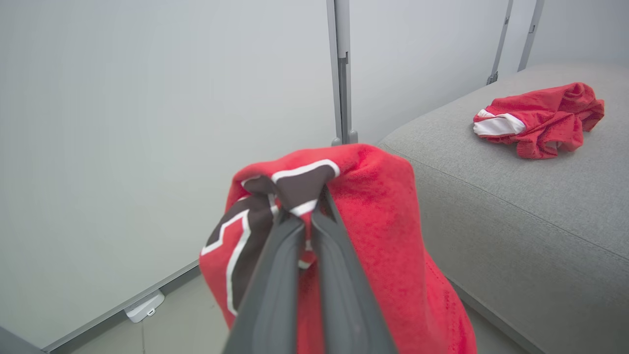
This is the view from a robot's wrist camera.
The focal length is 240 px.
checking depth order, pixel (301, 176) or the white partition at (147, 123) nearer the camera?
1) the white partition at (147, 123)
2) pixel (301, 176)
2)
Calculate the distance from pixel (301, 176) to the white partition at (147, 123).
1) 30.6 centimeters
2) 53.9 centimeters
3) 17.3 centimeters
2)
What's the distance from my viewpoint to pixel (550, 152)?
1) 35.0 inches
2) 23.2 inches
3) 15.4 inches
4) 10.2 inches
3)
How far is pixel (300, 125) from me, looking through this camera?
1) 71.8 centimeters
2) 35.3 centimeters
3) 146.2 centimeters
1)
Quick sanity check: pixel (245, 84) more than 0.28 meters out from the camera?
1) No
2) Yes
2)
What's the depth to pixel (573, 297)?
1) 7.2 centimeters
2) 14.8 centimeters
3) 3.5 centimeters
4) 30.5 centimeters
4)
